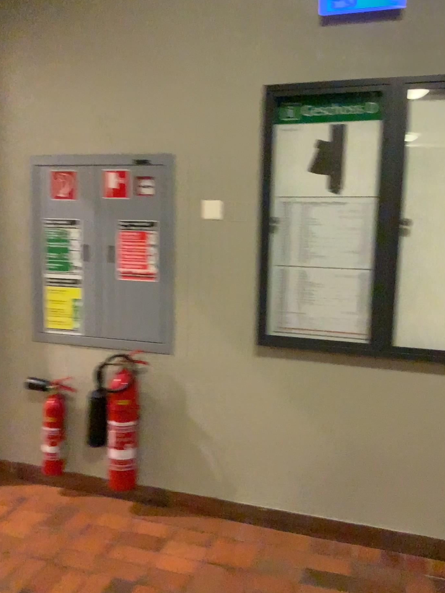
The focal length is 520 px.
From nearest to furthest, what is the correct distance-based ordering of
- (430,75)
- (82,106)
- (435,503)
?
(430,75), (435,503), (82,106)

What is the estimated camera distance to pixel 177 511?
255 centimetres

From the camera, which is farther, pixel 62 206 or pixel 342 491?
pixel 62 206

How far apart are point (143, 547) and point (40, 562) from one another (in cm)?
42

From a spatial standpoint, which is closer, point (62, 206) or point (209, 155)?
point (209, 155)

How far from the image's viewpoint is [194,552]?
89.1 inches

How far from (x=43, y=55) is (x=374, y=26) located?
5.18ft

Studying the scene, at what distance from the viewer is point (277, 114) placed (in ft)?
7.27

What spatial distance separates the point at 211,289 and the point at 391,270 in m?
0.81

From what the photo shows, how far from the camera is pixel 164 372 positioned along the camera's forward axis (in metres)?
2.56

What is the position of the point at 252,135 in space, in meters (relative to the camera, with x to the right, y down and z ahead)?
(0.13, -0.72, 2.30)

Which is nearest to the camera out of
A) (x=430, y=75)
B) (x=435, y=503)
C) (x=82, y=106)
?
(x=430, y=75)

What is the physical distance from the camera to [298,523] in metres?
2.41

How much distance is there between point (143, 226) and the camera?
2492mm

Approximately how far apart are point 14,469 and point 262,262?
5.84 ft

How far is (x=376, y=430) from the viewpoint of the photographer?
89.6 inches

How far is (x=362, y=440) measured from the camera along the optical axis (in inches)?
90.4

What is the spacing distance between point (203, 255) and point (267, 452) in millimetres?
968

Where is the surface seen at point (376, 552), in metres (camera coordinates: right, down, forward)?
(0.67, 1.10, 2.25)

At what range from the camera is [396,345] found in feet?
7.15

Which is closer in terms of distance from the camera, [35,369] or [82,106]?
[82,106]

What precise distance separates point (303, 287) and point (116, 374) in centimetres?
102

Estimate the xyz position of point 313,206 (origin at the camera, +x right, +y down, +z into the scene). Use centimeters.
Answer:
(39, -39, 223)
